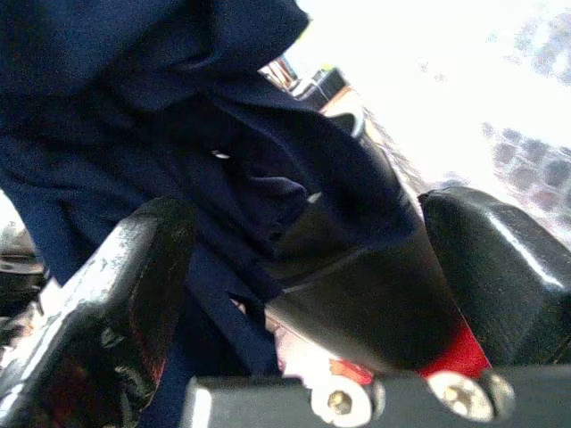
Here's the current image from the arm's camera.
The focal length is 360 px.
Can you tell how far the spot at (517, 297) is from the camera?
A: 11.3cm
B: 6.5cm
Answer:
B
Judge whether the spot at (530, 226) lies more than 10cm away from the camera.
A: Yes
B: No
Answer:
B
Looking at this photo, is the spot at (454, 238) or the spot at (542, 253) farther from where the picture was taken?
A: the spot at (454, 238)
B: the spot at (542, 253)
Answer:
A
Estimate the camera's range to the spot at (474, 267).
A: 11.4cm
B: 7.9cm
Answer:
B
